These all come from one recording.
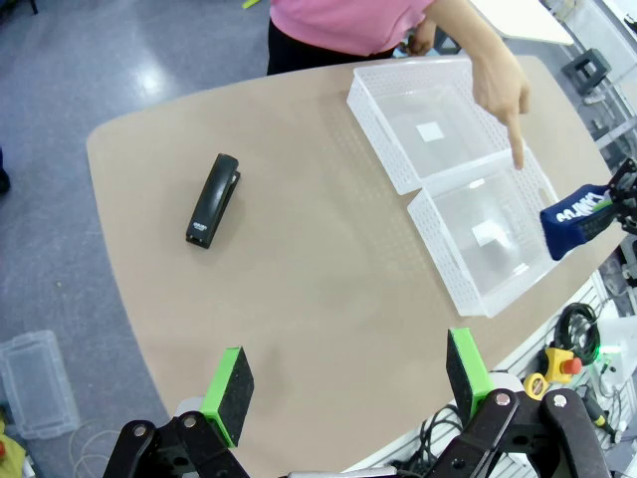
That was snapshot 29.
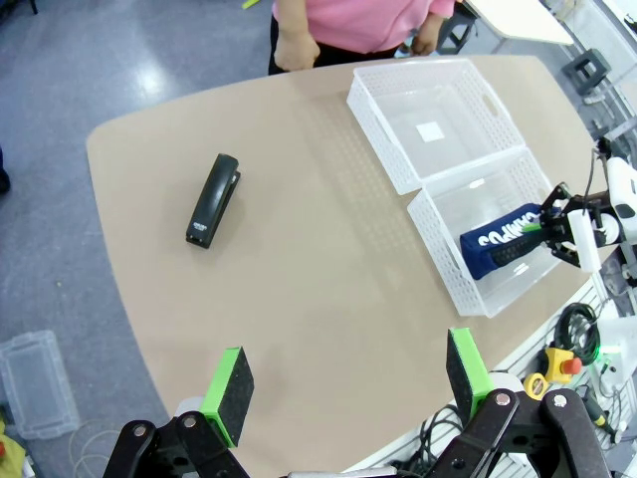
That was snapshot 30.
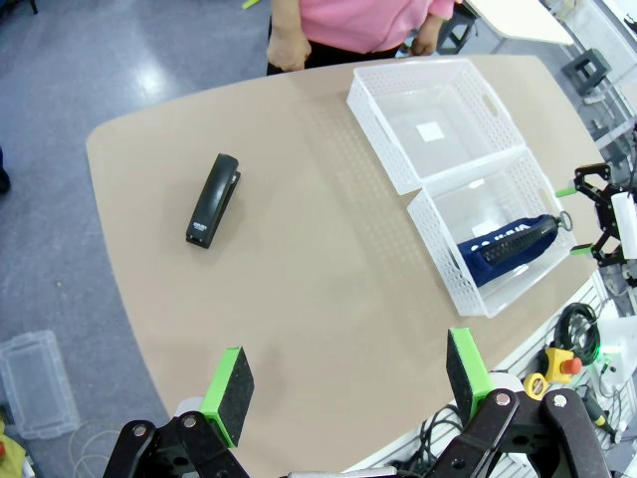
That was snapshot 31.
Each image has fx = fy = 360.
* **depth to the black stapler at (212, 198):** 0.43 m
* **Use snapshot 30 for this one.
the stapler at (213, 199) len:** 0.12 m
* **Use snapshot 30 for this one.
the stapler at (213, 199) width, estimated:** 0.04 m
